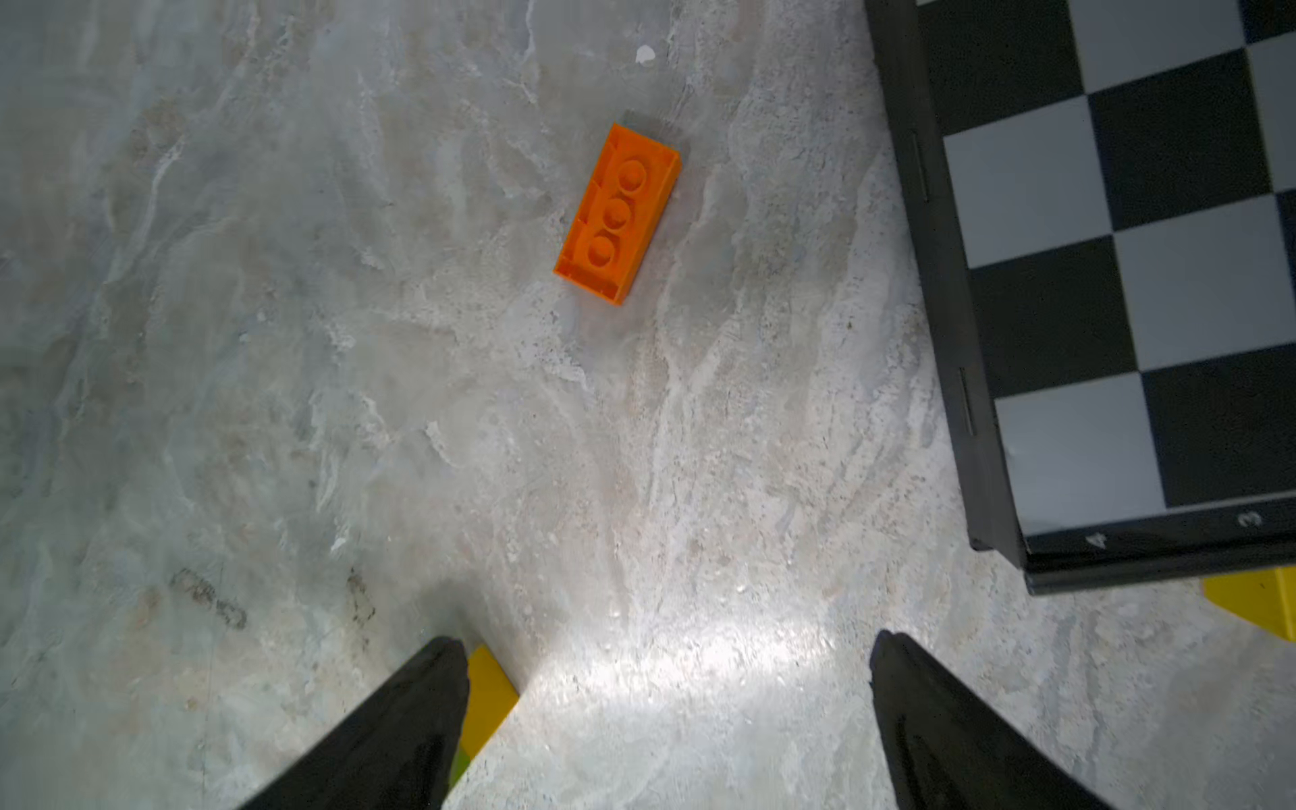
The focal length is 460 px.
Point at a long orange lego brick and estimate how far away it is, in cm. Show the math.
Pixel: (636, 170)
Opposite edges: (582, 200), (654, 230)
Size in pixels = sqrt((654 - 582)**2 + (230 - 200)**2) = 78 px
Physical size ~ 3.3 cm
Depth = focal length * physical size / size in pixels = 460 * 3.3 / 78 = 19.5 cm
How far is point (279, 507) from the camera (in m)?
0.24
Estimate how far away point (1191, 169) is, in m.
0.14
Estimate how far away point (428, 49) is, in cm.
21.4
